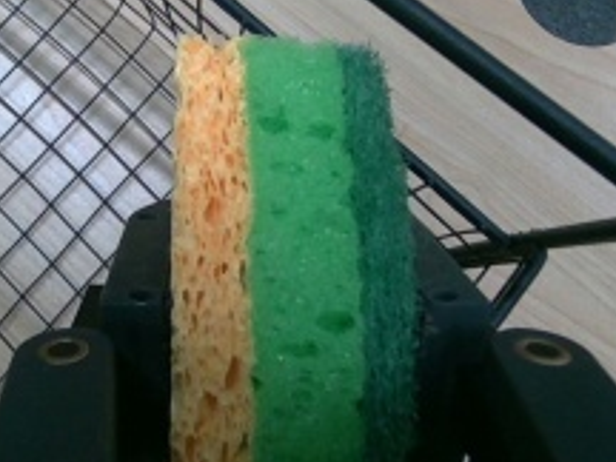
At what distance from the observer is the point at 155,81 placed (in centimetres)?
19.2

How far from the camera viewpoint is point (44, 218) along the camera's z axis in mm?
182

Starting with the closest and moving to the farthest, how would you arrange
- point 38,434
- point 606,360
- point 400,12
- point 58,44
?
point 38,434 → point 400,12 → point 58,44 → point 606,360

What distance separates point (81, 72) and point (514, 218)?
148 mm

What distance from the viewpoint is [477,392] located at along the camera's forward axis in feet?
0.258

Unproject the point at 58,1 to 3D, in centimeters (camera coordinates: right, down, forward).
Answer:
(-8.2, -7.6, 19.2)

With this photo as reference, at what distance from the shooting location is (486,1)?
0.730 feet

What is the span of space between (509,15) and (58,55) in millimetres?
154

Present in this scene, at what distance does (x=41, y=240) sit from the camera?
18.1cm

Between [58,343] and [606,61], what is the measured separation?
0.707ft

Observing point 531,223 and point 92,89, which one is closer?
point 92,89

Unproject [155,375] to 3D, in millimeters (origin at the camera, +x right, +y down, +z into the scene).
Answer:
(-20, 19, 78)

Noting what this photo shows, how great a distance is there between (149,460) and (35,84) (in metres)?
0.147

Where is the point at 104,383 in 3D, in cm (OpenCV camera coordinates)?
(-2.3, 1.7, 6.6)

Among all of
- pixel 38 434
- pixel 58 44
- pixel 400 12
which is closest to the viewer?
pixel 38 434

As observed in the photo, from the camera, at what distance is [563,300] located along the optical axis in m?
0.210

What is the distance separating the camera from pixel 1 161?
0.182 metres

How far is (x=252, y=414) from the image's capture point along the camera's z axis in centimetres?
6.9

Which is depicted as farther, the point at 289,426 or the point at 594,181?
the point at 594,181

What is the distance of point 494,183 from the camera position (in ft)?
0.697

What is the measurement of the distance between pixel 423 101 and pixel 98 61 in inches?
4.25

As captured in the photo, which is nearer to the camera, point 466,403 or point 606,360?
point 466,403

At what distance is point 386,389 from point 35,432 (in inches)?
1.48
